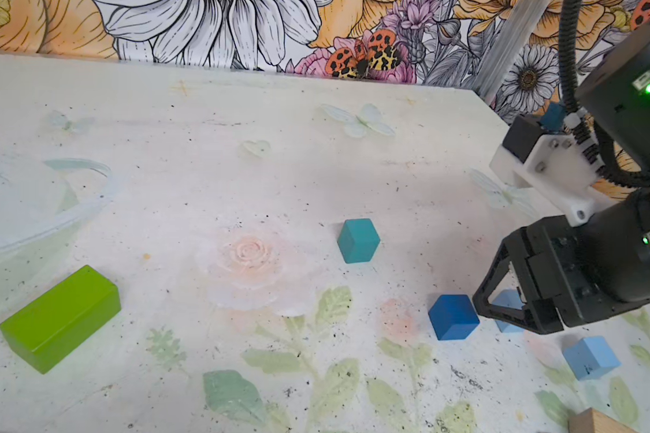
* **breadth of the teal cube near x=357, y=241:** 4.3 cm
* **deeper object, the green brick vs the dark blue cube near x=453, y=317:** The dark blue cube
